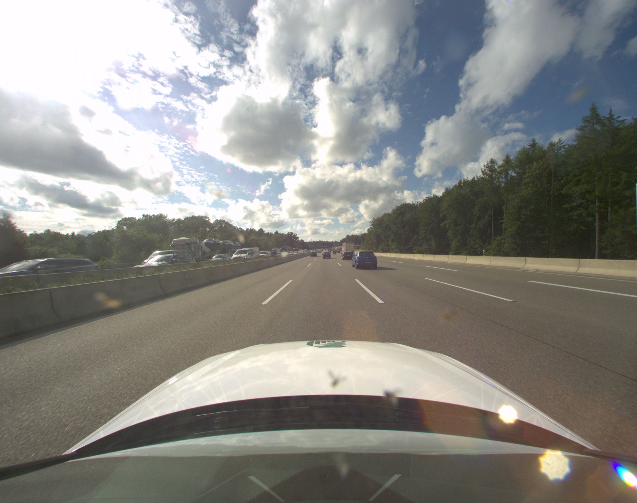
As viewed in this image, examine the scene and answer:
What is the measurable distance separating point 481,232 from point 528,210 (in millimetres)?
21453

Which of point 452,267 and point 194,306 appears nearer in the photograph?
point 194,306

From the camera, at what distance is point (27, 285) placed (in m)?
6.03

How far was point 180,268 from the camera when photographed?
36.3 ft

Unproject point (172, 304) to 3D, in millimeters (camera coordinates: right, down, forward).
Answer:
(-4581, 1640, 7262)

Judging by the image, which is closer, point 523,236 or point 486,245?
point 523,236

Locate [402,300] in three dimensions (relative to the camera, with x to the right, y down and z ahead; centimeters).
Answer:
(237, 151, 714)

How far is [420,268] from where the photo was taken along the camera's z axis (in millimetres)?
19709

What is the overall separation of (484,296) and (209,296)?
9.17m

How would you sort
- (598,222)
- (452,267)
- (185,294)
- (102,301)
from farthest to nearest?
(598,222)
(452,267)
(185,294)
(102,301)

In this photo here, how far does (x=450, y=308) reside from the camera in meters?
6.07

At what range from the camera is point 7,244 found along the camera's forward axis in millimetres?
26839

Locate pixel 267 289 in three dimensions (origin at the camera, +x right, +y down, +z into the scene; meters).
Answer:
(-2.29, 1.60, 9.88)

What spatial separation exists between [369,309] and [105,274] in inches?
354

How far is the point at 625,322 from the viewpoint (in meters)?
4.73

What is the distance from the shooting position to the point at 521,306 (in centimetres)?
616

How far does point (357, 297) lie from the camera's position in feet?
25.8

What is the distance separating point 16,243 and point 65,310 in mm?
35951

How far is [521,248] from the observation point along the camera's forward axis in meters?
46.4

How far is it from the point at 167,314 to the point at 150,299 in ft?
9.79

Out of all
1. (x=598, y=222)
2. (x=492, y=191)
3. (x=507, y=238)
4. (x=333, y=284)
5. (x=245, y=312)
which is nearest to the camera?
(x=245, y=312)

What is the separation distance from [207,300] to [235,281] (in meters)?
5.37
